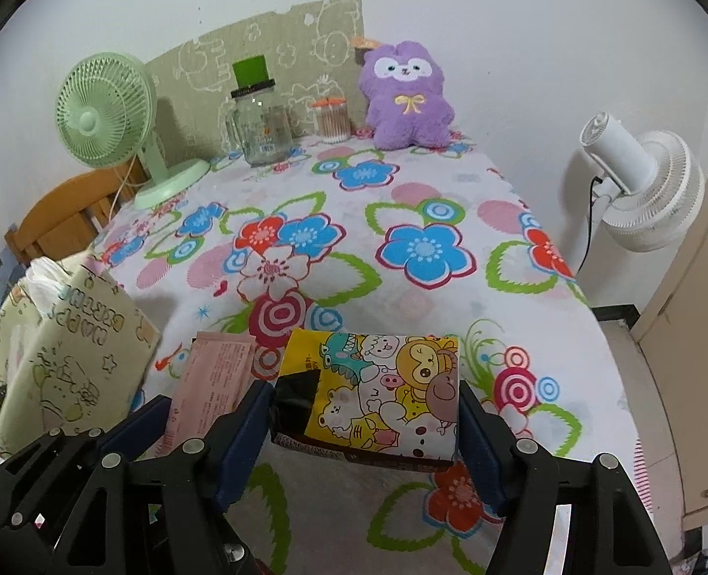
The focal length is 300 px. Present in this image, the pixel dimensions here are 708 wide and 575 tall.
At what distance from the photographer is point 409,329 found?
0.629 feet

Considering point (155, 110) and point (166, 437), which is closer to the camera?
point (166, 437)

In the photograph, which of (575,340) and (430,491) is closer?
(430,491)

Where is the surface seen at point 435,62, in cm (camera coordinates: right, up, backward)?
(14.7, 42.3, -43.4)

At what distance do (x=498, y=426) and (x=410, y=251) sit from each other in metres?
0.18

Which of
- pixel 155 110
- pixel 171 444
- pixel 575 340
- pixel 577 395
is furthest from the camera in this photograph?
pixel 155 110

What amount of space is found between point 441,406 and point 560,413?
0.10 meters

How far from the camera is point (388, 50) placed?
1.305 ft

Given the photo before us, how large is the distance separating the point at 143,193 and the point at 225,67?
29.6 centimetres

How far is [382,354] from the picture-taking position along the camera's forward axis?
110 millimetres

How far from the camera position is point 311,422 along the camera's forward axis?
99mm

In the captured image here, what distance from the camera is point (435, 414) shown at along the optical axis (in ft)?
0.30

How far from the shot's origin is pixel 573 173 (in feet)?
1.81

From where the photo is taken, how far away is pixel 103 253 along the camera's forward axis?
1.216 ft

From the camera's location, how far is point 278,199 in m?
0.35

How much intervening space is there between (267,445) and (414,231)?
0.21 meters

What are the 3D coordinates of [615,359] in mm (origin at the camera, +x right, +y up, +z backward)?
(1015, -256, -820)

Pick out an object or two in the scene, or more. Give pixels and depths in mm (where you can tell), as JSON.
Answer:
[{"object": "cartoon tissue pack", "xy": [376, 393], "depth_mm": 99}, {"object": "gift bag", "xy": [68, 359]}, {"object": "pink pack", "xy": [210, 378], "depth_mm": 133}]
